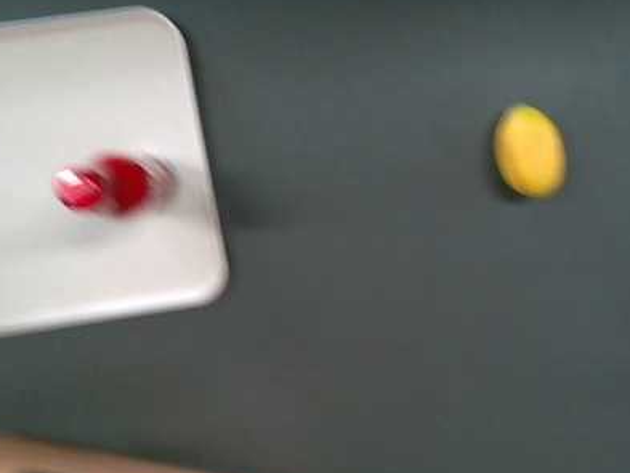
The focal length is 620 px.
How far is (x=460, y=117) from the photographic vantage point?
59.0cm

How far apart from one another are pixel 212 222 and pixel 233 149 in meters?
0.07

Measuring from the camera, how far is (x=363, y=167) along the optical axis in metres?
0.59

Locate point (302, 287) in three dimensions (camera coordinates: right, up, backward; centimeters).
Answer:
(-1.2, -5.1, -60.4)

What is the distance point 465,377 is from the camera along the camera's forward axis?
61.3 centimetres

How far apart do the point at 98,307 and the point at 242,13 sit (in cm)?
30.4

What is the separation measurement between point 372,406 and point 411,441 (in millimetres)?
57

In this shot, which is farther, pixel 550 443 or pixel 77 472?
pixel 550 443

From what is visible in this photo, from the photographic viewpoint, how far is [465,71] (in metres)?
0.59

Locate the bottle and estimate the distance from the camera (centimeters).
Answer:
(114, 186), 44.2 centimeters

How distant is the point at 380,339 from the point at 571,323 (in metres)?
0.20

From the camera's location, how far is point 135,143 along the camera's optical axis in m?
0.59

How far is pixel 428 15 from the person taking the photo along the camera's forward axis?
1.911 feet

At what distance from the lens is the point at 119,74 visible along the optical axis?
58.5cm

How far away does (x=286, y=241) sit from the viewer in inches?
23.62

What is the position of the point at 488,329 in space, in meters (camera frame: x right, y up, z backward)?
(0.175, -0.094, -0.609)

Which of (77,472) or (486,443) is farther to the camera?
(486,443)
